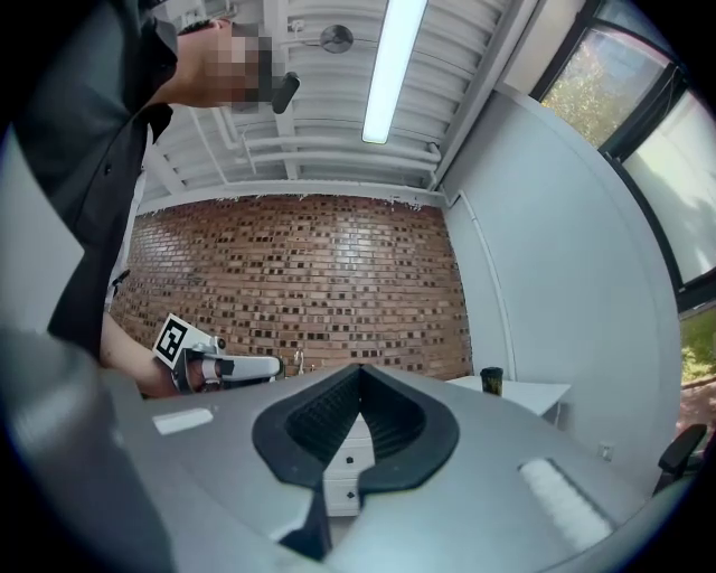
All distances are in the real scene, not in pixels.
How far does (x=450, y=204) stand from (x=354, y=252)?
112.4 centimetres

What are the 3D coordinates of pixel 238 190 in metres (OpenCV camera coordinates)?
(-1.331, -0.982, 1.450)

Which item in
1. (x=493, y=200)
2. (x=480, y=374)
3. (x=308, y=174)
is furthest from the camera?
(x=308, y=174)

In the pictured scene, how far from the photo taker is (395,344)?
117.8cm

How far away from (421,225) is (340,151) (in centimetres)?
107.0

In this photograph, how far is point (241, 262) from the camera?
1224 millimetres

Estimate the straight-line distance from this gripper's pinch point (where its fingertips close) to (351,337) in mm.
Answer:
1102

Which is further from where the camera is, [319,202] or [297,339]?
[319,202]

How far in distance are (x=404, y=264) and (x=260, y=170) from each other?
197.7cm

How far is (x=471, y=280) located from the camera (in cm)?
130.5

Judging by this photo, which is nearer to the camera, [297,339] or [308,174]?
[297,339]

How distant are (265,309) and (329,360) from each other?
1.939ft

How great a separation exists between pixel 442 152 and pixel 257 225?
1.943 metres

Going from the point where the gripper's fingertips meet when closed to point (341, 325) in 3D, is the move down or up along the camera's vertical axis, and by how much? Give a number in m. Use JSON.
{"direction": "down", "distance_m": 0.249}

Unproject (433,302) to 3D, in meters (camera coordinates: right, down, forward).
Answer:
(0.577, 0.167, 1.330)

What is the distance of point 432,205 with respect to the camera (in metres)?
1.739

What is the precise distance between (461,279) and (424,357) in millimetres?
791

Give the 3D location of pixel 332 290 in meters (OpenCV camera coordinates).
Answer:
(-0.226, 0.060, 1.251)

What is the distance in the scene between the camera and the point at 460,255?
145.8cm

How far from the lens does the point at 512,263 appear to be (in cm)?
89.7

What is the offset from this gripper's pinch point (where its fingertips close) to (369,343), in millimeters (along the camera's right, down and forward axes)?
(54, 375, 1052)

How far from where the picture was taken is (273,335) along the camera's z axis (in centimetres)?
108.3

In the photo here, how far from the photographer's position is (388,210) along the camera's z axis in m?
1.604

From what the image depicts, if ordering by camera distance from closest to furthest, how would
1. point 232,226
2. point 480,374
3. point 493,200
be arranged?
point 480,374 → point 493,200 → point 232,226

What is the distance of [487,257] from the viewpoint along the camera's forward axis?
3.631ft

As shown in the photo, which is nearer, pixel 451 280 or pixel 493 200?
pixel 493 200

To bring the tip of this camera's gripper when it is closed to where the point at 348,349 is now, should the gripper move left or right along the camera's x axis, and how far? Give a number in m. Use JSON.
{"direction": "left", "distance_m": 0.094}
